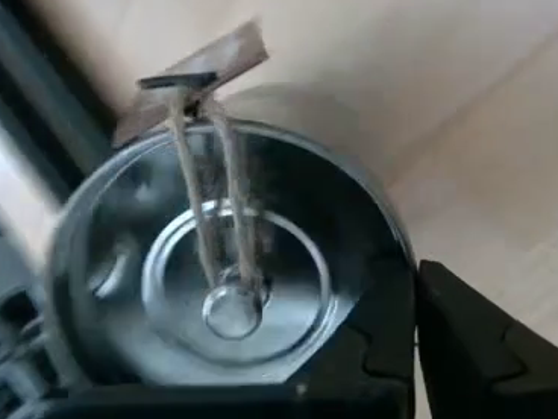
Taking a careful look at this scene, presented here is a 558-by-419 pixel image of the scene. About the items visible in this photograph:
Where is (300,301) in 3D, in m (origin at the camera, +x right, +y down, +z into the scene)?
(0.006, 0.022, 0.118)

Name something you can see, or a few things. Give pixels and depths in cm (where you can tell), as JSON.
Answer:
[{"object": "silver cup", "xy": [225, 280], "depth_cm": 11.7}, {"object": "tag", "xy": [202, 67]}]

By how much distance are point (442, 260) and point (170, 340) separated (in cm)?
9.8

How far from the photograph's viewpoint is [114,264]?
12.9 centimetres

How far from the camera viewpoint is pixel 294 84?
184 mm

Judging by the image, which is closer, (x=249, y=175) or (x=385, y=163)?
(x=249, y=175)

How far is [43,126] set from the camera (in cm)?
25.7

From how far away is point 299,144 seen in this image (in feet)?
0.371

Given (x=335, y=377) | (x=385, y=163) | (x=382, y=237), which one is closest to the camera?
(x=335, y=377)

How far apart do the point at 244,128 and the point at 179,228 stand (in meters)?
0.028

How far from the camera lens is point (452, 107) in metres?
0.151

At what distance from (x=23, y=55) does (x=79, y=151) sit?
5.2 centimetres

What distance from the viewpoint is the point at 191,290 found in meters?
0.123

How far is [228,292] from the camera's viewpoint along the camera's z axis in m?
0.115

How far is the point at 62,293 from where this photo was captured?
5.06 inches

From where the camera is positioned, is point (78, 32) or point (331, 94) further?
point (78, 32)

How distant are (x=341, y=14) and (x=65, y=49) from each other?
154 millimetres

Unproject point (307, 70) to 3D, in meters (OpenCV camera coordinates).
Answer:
(0.011, -0.051, 0.179)
